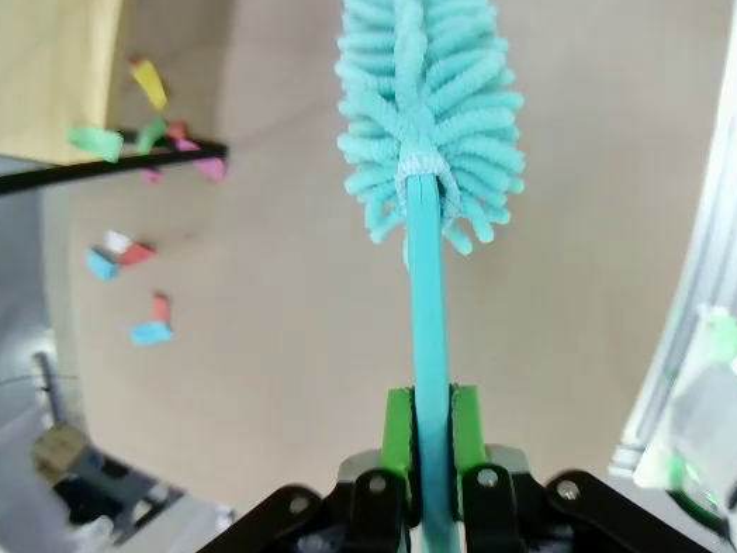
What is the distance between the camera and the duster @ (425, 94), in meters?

It's 0.151 meters away.

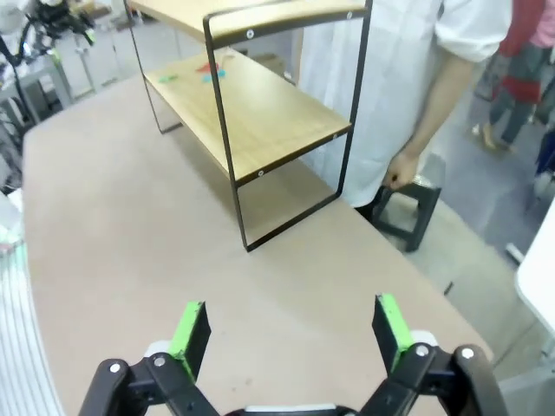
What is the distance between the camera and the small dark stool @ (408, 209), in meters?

It's 1.564 meters away.

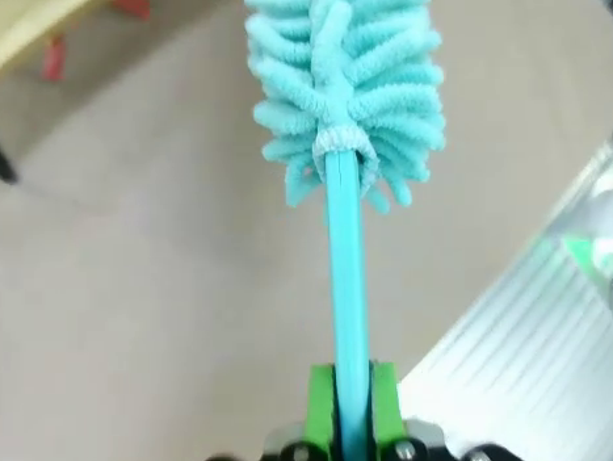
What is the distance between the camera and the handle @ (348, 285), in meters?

It's 0.133 meters away.

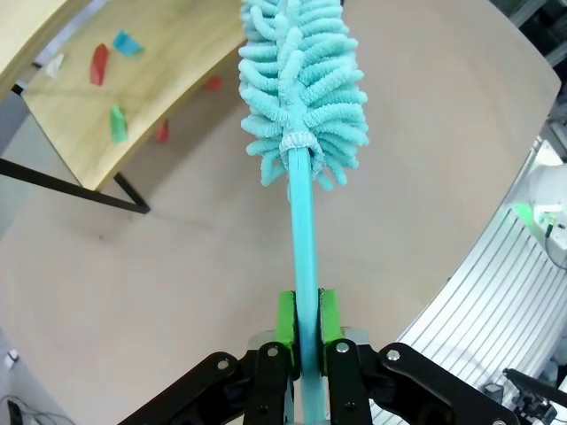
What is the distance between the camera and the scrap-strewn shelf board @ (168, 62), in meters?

It's 0.293 meters away.

